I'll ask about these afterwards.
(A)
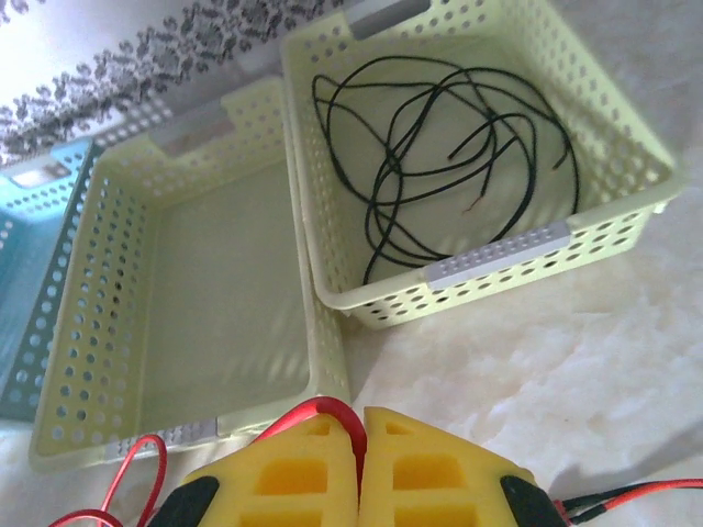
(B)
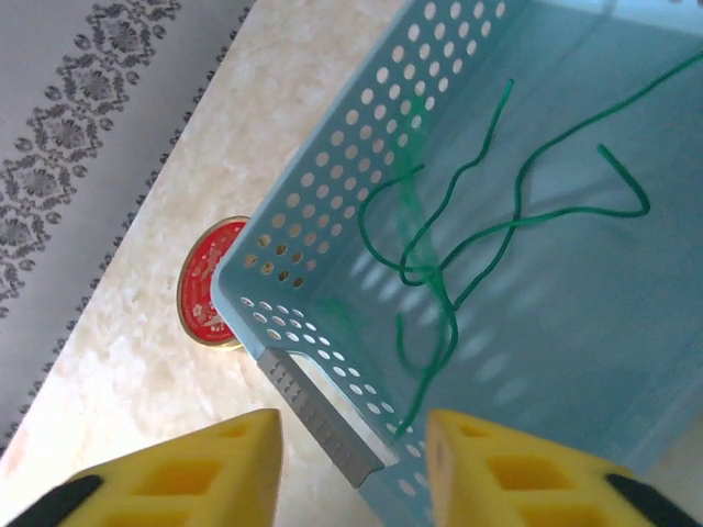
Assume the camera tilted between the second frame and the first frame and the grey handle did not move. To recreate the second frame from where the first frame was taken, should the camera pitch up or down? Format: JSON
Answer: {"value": "up"}
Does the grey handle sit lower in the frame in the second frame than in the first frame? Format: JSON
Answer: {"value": "yes"}
